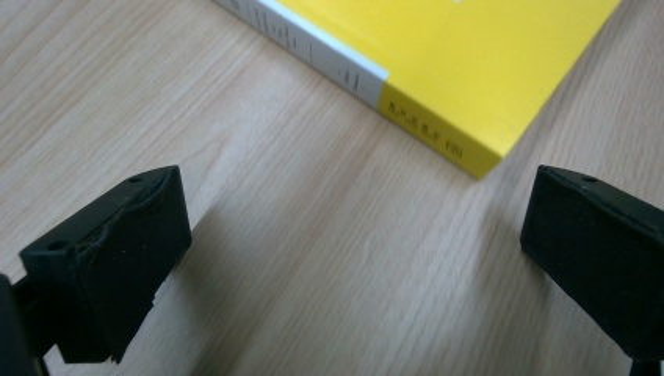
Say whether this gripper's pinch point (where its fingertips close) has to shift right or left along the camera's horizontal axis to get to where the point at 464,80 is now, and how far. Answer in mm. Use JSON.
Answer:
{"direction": "right", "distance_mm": 29}

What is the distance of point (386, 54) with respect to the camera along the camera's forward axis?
0.337ft

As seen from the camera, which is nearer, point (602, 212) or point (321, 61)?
point (602, 212)

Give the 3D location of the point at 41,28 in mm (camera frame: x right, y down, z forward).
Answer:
(-106, -58, 123)

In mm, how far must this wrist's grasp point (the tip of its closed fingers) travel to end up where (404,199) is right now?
16

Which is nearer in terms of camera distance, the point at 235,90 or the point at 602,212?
the point at 602,212

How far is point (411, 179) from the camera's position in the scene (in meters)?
0.103

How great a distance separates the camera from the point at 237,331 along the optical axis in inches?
3.44

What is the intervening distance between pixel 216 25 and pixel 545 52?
112mm

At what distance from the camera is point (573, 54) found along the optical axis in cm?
10.4

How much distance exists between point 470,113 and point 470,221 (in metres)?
0.031

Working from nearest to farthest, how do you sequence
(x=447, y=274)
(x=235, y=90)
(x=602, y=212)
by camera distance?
(x=602, y=212)
(x=447, y=274)
(x=235, y=90)

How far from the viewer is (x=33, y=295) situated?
5.4 centimetres

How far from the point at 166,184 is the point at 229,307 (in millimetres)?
37

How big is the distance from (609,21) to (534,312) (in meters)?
0.117

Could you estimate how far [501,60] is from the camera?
0.103 meters

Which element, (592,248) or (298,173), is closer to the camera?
(592,248)

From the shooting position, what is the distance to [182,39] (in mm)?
123

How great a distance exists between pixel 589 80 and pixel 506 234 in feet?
0.224

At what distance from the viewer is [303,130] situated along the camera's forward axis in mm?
110

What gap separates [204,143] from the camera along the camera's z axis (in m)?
0.108

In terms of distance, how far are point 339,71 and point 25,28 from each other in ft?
0.381

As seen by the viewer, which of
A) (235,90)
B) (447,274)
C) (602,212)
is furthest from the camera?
(235,90)

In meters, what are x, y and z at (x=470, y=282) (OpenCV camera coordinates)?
(0.038, 0.026, 0.092)

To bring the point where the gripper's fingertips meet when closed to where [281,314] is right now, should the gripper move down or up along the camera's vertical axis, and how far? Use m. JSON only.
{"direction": "down", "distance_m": 0.031}

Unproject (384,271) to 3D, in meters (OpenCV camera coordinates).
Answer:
(0.014, 0.023, 0.093)

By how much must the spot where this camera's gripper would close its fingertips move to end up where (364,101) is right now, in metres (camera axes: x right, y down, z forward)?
(0.001, -0.031, 0.001)
